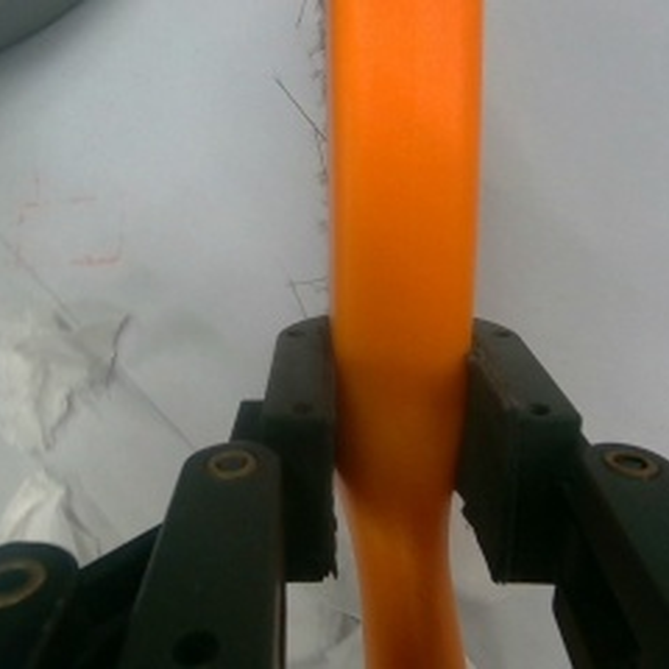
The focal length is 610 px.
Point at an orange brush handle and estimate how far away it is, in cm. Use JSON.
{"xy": [402, 43], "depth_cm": 8.1}
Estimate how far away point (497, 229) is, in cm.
16.3
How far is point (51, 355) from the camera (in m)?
0.198
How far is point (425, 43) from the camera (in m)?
0.081
